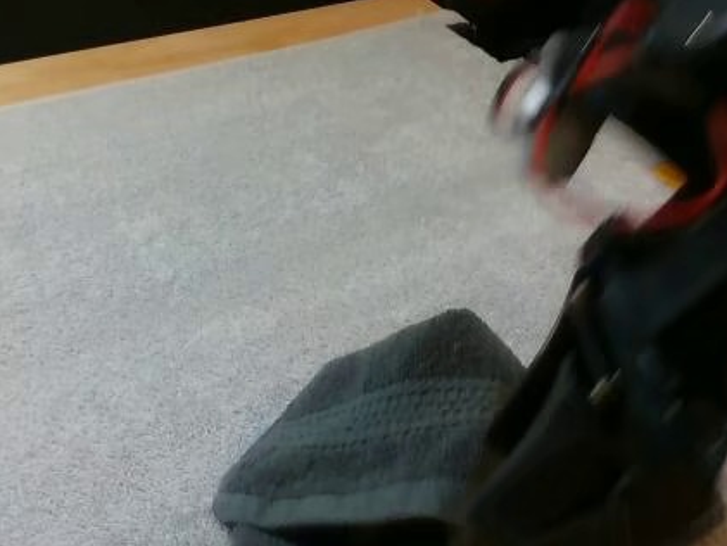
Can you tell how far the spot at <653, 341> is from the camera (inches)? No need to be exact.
14 inches
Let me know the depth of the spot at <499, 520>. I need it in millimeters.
395 millimeters
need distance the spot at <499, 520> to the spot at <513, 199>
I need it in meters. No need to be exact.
0.35 meters
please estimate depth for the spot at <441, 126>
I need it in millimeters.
777 millimeters
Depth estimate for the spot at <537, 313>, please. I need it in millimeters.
630 millimeters
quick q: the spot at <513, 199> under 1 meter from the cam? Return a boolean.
true
